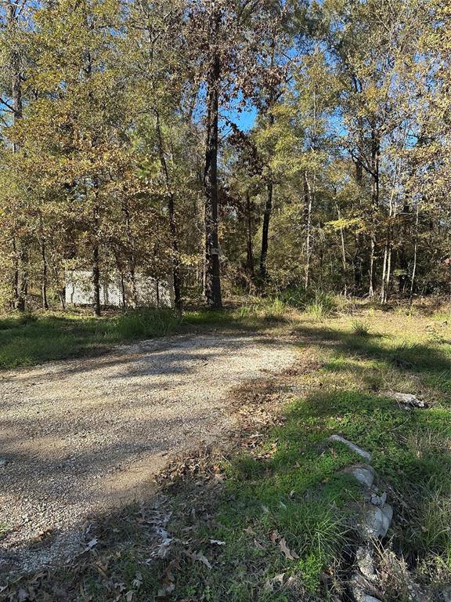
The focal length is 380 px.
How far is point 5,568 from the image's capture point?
1.65 metres

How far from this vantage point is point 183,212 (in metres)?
8.77

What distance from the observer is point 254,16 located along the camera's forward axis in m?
8.97

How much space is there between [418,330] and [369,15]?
9778mm

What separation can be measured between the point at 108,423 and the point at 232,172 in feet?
38.7

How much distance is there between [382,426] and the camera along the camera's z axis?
2.85 metres

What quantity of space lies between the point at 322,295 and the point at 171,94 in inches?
209

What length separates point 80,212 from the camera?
7.24m

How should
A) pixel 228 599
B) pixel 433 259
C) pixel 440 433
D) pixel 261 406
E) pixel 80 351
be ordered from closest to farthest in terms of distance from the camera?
pixel 228 599 < pixel 440 433 < pixel 261 406 < pixel 80 351 < pixel 433 259

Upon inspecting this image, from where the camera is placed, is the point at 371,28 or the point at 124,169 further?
the point at 371,28

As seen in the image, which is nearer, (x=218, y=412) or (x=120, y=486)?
(x=120, y=486)

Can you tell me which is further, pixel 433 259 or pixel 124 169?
pixel 433 259

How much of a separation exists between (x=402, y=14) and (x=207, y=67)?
18.5 feet

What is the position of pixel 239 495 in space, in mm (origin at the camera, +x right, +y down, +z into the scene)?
(80, 1075, 2115)

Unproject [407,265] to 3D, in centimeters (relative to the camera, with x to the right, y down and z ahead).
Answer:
(649, -127, 1359)

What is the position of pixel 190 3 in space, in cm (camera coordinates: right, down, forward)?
(-67, -571, 733)

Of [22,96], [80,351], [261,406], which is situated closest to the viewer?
[261,406]

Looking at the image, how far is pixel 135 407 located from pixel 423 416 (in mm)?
2382

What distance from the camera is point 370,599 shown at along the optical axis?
5.30 ft

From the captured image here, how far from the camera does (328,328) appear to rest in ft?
22.1

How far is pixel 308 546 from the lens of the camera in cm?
174

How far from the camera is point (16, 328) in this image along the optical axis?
22.8 feet

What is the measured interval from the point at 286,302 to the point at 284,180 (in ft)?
18.5
